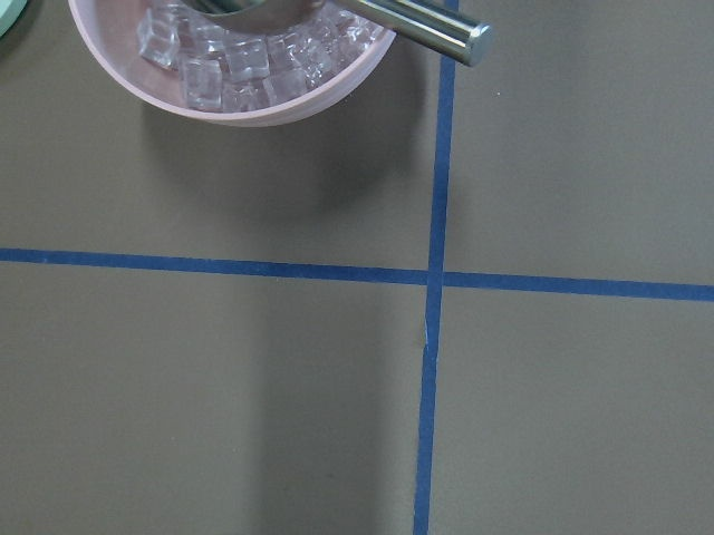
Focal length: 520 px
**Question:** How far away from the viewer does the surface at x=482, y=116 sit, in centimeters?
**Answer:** 34.7 cm

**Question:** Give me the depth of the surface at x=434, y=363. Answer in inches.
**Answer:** 13.6 in

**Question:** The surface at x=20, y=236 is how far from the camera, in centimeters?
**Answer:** 39.1 cm

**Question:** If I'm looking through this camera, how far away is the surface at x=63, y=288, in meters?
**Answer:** 0.385 m

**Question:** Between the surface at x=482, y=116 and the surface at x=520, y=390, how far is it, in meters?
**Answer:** 0.184 m

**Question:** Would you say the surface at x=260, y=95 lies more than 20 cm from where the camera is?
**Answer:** yes

